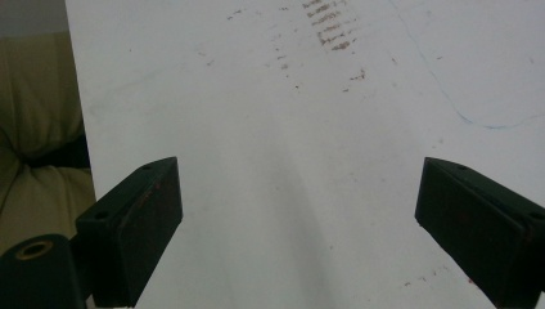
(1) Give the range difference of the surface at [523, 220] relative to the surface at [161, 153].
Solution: roughly -17.0 cm
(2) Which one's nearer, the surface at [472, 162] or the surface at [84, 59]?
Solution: the surface at [472, 162]
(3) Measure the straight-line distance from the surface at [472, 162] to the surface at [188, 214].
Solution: roughly 22.3 cm
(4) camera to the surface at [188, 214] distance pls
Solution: roughly 21.6 cm
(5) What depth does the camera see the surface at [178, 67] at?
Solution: roughly 25.3 cm
